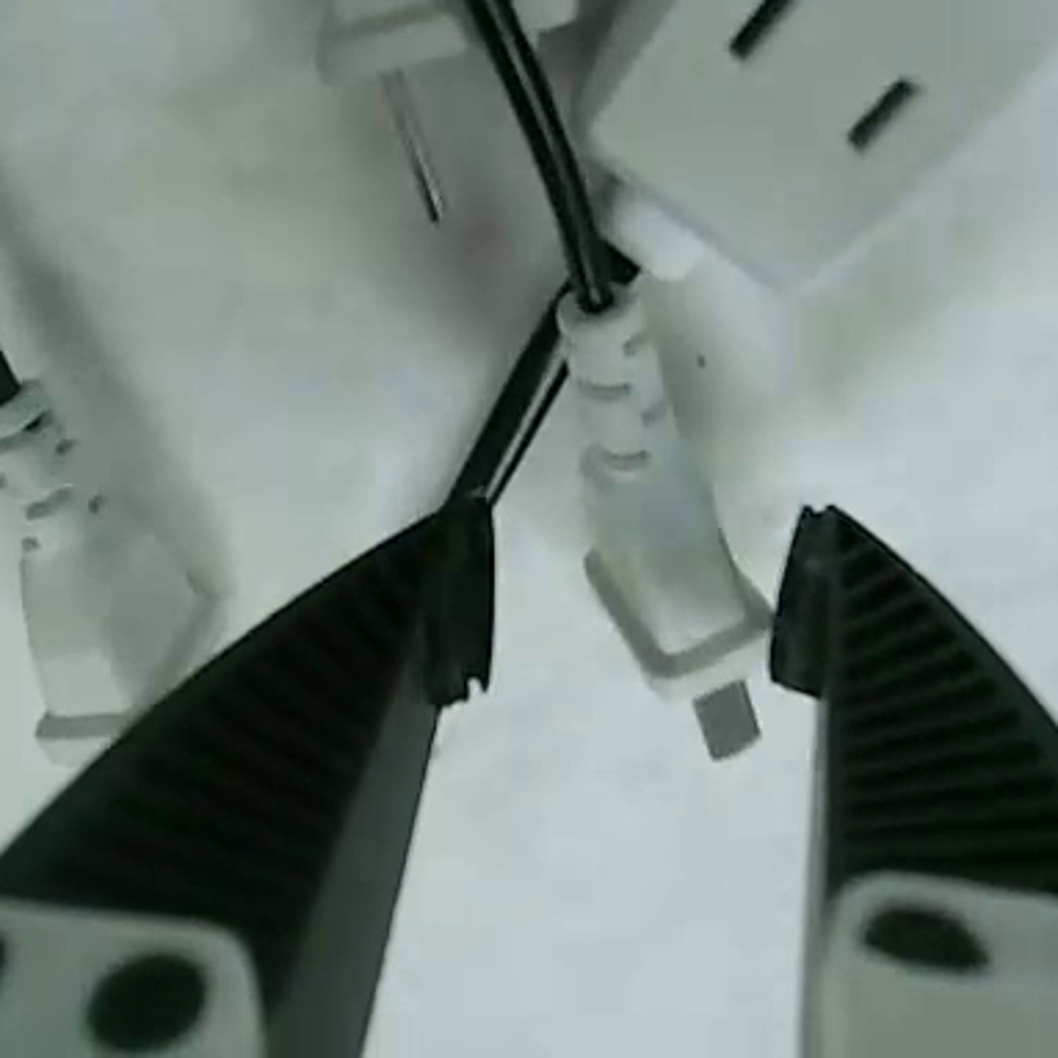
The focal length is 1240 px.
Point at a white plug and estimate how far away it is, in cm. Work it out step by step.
Location: (691, 617)
Endpoints: (593, 550), (710, 501)
Span in pixels = sqrt((710 - 593)^2 + (550 - 501)^2) = 127 px
Physical span: about 1.5 cm
Distance from the camera = focal length * physical span / span in pixels = 1240 * 1.5 / 127 = 14.6 cm
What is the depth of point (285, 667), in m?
0.107
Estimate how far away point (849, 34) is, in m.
0.107
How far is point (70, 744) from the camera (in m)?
0.145
